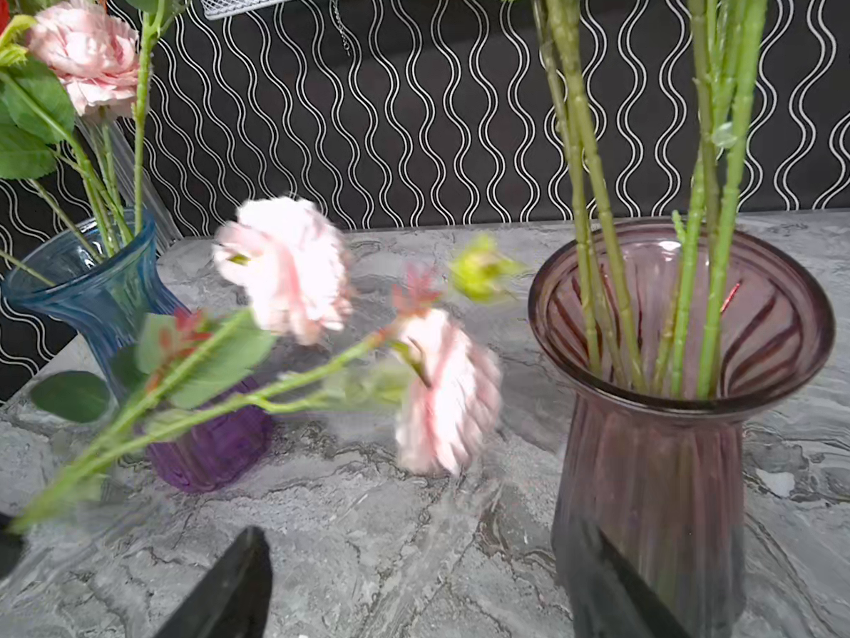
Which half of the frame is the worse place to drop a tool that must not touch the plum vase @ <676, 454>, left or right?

Right

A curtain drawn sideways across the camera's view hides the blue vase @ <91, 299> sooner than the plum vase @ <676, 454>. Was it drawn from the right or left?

Left

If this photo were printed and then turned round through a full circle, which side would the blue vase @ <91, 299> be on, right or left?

Left

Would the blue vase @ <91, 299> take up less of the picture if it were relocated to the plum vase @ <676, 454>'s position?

No

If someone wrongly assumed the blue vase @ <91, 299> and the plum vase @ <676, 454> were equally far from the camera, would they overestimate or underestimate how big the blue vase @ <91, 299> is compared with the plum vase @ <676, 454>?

Underestimate

